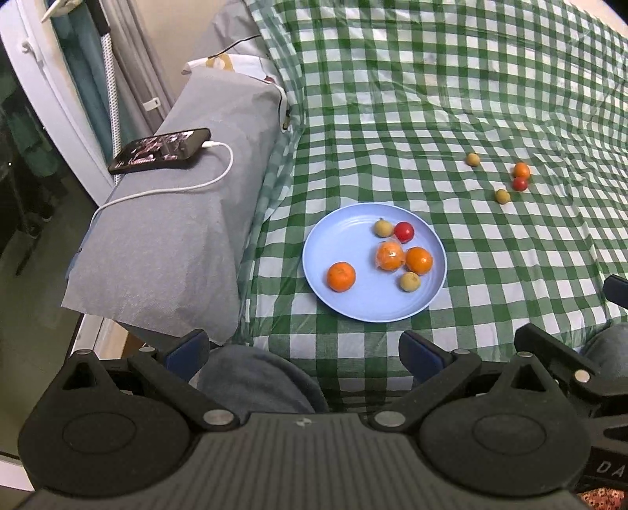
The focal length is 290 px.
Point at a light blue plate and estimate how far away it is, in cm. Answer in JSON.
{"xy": [343, 236], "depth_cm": 43.1}
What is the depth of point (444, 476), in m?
0.038
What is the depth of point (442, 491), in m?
0.035
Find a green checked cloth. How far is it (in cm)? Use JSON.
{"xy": [415, 85], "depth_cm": 58.3}
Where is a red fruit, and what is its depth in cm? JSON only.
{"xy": [404, 232], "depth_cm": 40.4}
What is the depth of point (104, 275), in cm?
24.9
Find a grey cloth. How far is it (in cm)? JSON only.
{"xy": [247, 379], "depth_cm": 28.1}
